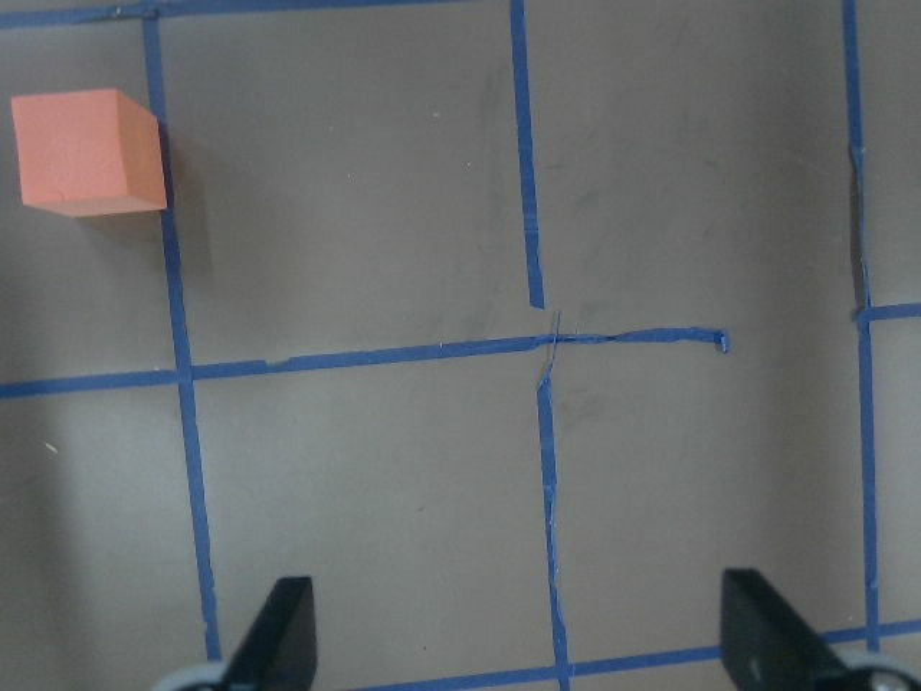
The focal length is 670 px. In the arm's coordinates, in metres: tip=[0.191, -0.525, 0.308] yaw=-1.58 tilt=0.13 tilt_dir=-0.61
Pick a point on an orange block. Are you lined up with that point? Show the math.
Orange block: at (88, 144)
Going straight down, the gripper lands at: (452, 433)
Error right in the image ≈ -0.209 m
Error up in the image ≈ 0.179 m
Image right, in the arm's axes = (cos(yaw), sin(yaw)) = (cos(-1.58), sin(-1.58)) = (-0.009, -1.000)
Image up, in the arm's axes = (-sin(yaw), cos(yaw)) = (1.000, -0.009)
Move = error right × image right + error up × image up = -0.209 × (-0.009, -1.000) + 0.179 × (1.000, -0.009) = (0.181, 0.207) m
Goal = tip + move = (0.191, -0.525) + (0.181, 0.207) = (0.372, -0.318) m
Distance to move = √(0.181² + 0.207²) = 0.275 m
Lined up (within 0.02 m)? 0.275 ≥ 0.02, so no
